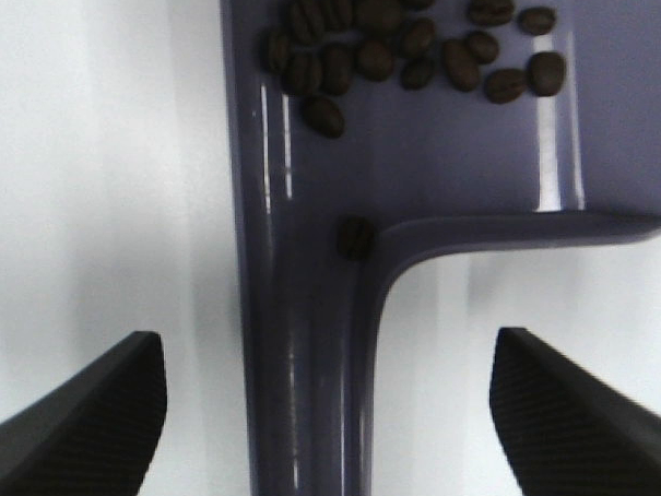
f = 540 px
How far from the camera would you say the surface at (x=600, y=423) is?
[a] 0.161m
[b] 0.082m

[b] 0.082m

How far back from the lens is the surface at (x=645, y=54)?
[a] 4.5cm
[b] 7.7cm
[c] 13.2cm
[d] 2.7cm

[c] 13.2cm

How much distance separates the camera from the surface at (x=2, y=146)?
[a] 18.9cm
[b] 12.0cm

[b] 12.0cm

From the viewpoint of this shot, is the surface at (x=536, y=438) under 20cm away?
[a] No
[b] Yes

[b] Yes

